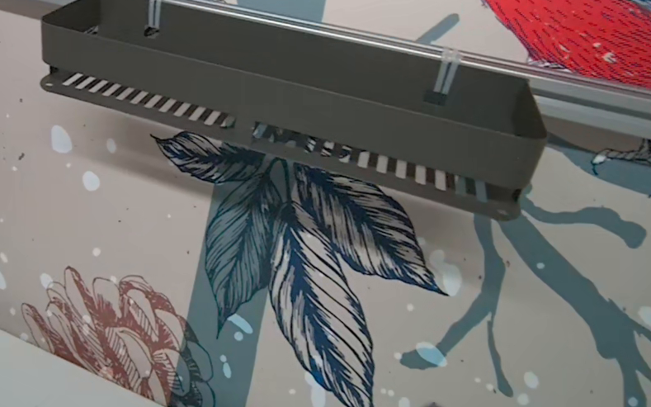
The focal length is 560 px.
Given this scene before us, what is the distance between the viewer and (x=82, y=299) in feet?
2.17

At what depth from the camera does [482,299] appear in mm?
622

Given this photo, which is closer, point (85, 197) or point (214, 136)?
point (214, 136)

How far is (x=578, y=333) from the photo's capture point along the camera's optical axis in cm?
61.9

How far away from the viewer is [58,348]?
67.8cm

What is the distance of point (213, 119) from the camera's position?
0.46 meters

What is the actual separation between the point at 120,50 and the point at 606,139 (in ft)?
1.42

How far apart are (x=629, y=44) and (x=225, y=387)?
0.51 metres

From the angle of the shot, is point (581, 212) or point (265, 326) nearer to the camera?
point (581, 212)

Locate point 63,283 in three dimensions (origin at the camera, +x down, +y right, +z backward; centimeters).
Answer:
(9.8, -32.8, -66.0)

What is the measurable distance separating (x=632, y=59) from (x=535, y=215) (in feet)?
0.49

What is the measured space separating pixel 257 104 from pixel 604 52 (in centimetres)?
31.9

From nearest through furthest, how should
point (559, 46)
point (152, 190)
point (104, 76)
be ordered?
1. point (104, 76)
2. point (559, 46)
3. point (152, 190)

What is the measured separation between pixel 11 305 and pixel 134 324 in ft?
0.58

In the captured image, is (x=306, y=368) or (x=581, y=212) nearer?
(x=581, y=212)

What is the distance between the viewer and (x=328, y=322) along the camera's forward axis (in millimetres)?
644

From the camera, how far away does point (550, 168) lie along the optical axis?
23.11 inches

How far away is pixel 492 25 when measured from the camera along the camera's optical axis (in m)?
0.56

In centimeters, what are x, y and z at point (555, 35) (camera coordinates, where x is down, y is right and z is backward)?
(-14.4, 19.4, -55.8)

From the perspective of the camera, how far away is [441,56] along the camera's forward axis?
51.2 cm

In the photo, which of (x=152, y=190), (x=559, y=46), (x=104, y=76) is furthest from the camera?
(x=152, y=190)

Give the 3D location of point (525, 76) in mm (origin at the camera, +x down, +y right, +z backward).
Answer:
(-101, 154, -509)

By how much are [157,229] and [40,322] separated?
20.8 cm
